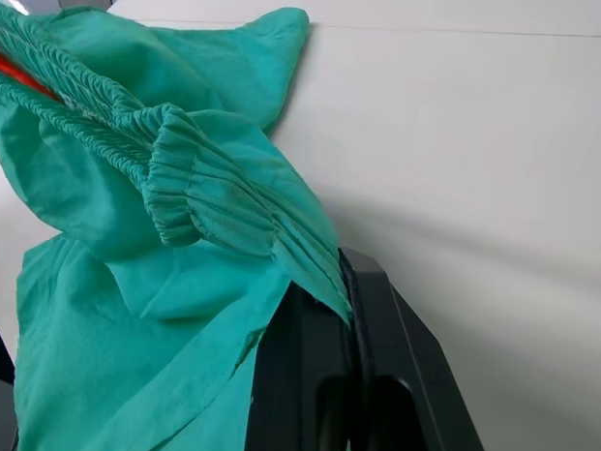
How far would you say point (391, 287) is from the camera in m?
0.069

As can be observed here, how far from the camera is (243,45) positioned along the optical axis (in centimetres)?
30.0

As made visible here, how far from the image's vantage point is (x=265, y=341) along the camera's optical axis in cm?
6.1

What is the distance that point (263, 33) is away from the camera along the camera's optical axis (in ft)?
1.005

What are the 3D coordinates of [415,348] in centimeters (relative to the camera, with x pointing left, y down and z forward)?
(-1.8, 2.0, 6.2)

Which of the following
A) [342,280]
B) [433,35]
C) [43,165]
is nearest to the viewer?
[342,280]

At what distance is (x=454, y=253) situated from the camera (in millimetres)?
187

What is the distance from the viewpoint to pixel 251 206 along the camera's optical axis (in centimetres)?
7.5

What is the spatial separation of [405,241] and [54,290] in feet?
0.682

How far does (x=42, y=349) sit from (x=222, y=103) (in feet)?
0.593

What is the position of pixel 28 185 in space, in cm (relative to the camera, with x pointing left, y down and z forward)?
(12.8, -1.9, 17.6)

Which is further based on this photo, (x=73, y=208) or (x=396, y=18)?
(x=396, y=18)

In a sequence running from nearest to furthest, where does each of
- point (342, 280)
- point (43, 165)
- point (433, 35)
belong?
point (342, 280)
point (43, 165)
point (433, 35)

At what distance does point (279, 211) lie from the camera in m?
0.078

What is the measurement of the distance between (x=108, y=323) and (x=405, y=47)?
0.862ft

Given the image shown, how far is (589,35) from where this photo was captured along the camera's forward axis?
22.9 cm

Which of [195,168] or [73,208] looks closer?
[195,168]

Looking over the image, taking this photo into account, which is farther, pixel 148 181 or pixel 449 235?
pixel 449 235

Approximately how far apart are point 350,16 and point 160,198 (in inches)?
11.82

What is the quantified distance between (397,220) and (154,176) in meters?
0.153

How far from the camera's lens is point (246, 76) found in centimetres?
27.5

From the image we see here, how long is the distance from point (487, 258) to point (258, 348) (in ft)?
0.503

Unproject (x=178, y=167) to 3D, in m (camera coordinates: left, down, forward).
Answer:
(0.024, -0.012, 0.076)
